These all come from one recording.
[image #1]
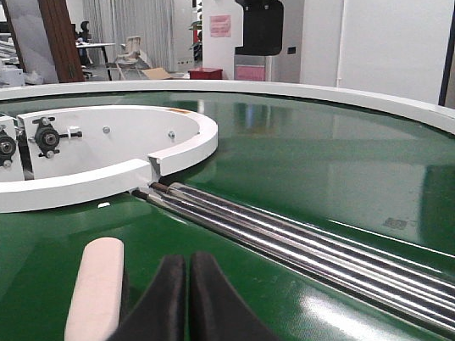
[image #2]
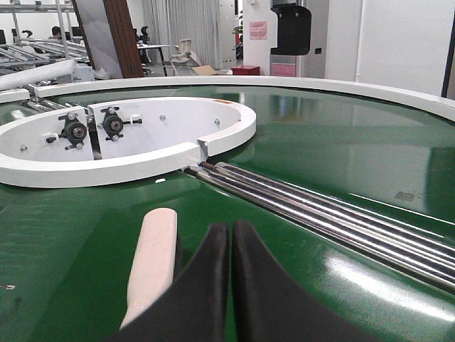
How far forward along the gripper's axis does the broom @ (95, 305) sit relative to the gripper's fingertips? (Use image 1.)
5.9 inches
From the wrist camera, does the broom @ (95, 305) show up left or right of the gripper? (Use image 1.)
left
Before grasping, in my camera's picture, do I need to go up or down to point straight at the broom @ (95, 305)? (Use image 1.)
down
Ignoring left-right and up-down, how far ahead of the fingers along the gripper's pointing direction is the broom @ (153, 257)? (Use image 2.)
6.3 inches
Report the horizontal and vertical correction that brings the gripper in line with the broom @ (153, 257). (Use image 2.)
left by 2.6 inches / down by 4.9 inches
